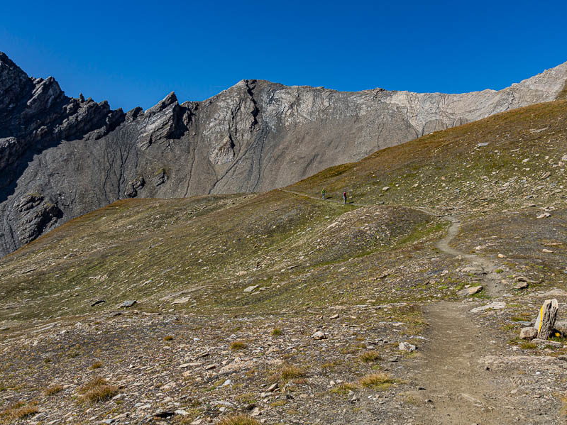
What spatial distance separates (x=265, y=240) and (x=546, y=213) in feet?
94.5

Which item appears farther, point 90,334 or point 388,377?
point 90,334

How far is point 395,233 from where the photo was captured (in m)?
33.6

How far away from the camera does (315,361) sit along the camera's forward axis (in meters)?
11.4

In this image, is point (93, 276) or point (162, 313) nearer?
point (162, 313)

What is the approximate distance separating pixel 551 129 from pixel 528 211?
3242cm

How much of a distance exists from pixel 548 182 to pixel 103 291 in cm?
5678

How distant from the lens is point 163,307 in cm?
2799

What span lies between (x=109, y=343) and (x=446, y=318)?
1791 centimetres

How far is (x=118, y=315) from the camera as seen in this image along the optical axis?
24.5m

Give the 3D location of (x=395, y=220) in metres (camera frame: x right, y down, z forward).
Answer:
(12.62, 0.90, 36.20)

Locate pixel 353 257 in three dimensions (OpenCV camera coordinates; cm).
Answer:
(663, 425, 3031)

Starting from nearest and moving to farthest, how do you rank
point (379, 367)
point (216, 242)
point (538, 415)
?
point (538, 415) < point (379, 367) < point (216, 242)

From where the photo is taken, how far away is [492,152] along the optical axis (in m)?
53.5

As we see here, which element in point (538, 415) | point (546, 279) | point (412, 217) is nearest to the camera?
point (538, 415)

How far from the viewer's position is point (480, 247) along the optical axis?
2426cm

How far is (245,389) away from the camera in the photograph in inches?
389

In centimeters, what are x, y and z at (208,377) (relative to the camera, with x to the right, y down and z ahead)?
(-265, 586, 1124)

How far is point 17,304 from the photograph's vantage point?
41.2 meters

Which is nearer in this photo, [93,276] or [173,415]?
[173,415]

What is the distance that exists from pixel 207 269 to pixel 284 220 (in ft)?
44.1

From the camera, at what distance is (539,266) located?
19.4 m

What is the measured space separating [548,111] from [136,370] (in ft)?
275
